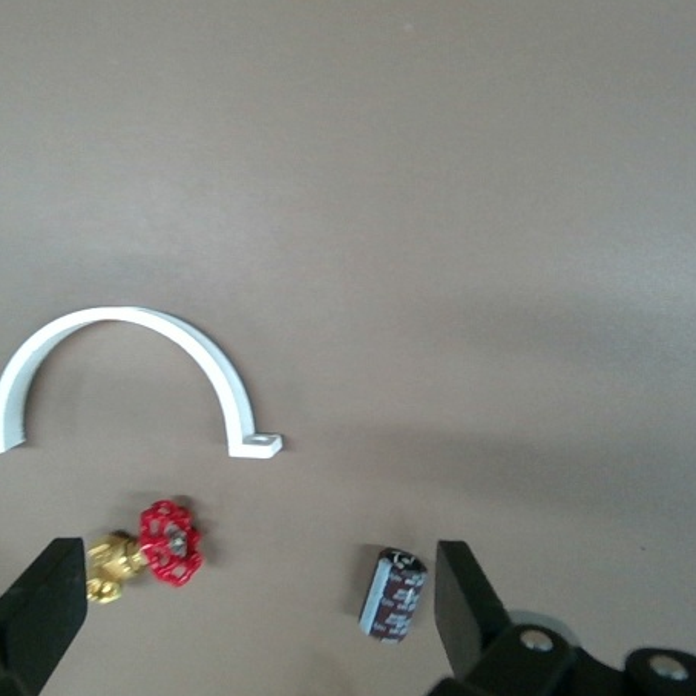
1. If the camera were centred on the white curved clip and should pan to centre the dark electrolytic capacitor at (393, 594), which pan direction would be an error, right or left?
Left.
2. Tap the white curved clip on its right side, camera view. Does the white curved clip end up farther or closer, relative to the dark electrolytic capacitor?
Farther.
